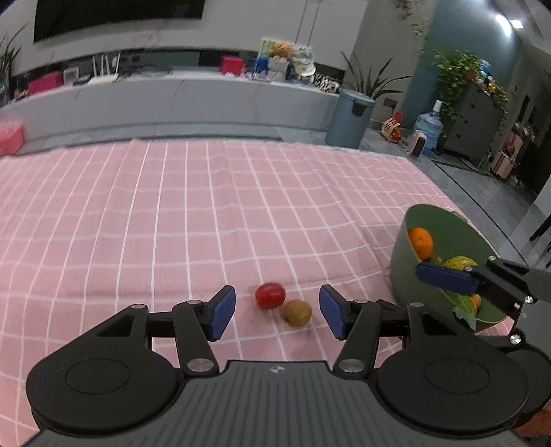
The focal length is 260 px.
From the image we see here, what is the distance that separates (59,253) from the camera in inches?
8.76

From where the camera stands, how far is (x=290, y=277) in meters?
0.28

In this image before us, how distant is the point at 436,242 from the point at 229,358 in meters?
0.33

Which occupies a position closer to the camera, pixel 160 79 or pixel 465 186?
pixel 160 79

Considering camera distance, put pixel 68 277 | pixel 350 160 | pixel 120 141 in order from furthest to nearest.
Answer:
pixel 120 141, pixel 350 160, pixel 68 277

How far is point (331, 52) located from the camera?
157.9 centimetres

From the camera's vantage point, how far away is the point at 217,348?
20.5 centimetres

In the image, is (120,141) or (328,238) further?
(120,141)

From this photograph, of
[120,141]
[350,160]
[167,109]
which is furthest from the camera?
[167,109]

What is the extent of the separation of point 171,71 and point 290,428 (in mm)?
1829

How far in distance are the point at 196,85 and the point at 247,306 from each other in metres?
1.49

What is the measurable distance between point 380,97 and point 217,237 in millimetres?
2307

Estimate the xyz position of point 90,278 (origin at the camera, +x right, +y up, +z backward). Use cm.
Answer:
(-19.7, -5.2, -21.6)

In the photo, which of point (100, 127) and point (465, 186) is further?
point (465, 186)

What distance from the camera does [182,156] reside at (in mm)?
418

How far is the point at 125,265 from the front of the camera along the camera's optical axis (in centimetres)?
24.1

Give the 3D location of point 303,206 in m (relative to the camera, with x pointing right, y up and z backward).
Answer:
(0.041, 0.034, -0.382)

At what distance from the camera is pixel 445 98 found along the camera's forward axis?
1.90 meters

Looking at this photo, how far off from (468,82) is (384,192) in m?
2.47

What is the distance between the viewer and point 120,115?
49.54 inches

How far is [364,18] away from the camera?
1391mm

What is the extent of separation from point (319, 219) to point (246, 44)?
1635 mm

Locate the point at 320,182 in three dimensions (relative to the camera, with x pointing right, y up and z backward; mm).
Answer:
(78, 81, -439)
